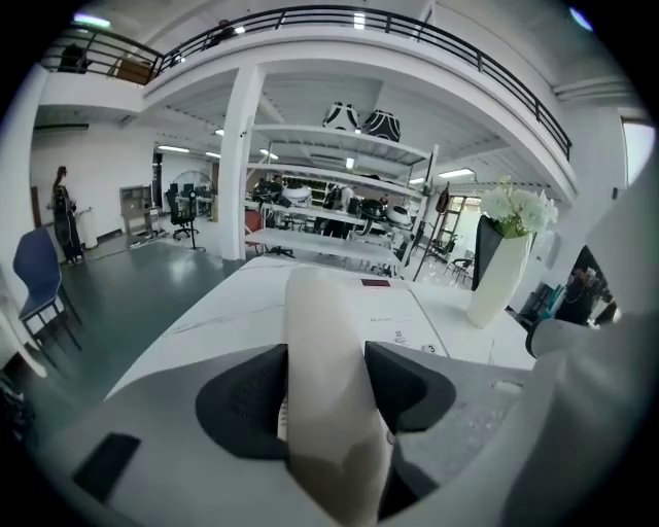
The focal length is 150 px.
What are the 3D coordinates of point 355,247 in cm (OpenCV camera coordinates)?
(37.8, -22.7, 201.7)

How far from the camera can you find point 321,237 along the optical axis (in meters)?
2.240

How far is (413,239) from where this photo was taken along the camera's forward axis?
1.488 meters

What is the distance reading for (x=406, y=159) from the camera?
147.9 cm

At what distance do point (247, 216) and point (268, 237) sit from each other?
503 mm

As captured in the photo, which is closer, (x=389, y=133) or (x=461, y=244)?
(x=389, y=133)

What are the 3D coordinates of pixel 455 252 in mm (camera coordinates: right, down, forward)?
(4041, -382, 4074)

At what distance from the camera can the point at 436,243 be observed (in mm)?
4707

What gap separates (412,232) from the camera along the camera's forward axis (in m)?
1.500

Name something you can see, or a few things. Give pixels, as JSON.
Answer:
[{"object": "handset", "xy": [319, 330]}]

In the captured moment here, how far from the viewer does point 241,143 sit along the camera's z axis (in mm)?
1251

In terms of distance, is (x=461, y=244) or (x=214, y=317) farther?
(x=461, y=244)

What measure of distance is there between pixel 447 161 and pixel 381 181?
3027 millimetres

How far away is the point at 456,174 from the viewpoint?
2.657 metres

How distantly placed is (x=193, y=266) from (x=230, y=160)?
1.302 meters

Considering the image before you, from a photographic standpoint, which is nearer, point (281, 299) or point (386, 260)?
point (281, 299)

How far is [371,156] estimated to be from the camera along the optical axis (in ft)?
5.911

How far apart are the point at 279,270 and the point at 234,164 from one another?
168.3 centimetres
